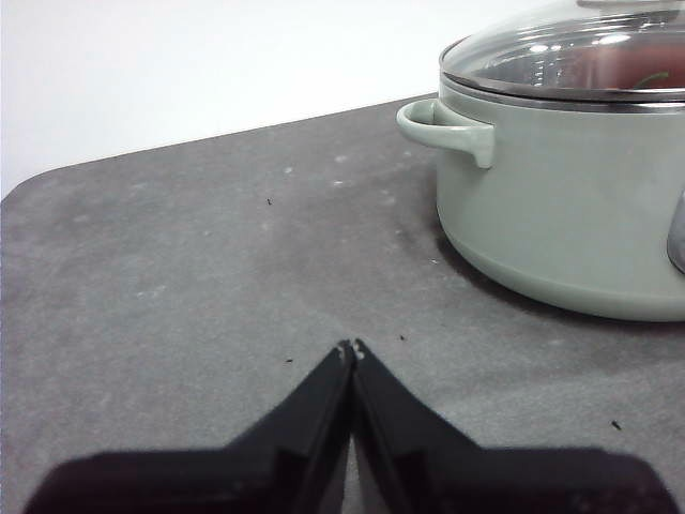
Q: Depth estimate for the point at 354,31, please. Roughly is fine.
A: approx. 72cm
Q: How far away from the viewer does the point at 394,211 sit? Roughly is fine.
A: approx. 45cm
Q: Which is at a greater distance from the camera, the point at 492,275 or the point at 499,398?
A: the point at 492,275
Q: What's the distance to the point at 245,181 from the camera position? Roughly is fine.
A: approx. 57cm
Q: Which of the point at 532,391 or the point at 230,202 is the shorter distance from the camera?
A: the point at 532,391
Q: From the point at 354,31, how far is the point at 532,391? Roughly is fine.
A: approx. 62cm
